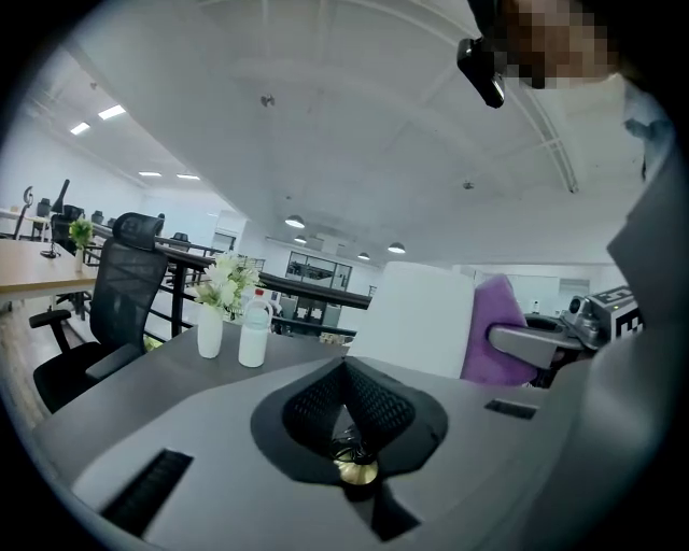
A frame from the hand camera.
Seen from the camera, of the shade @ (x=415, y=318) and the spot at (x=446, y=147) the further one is the spot at (x=446, y=147).
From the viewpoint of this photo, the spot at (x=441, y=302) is fifteen centimetres away.
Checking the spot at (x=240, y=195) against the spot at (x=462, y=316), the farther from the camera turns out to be the spot at (x=240, y=195).
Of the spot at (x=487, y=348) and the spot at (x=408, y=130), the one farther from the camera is the spot at (x=408, y=130).
